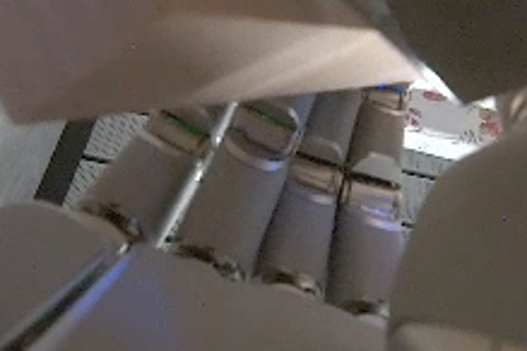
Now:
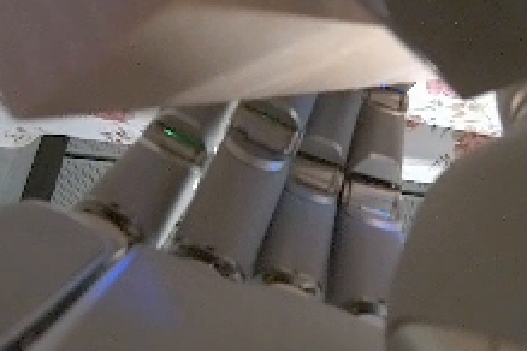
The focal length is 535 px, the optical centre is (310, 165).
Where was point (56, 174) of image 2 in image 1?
[93, 121]
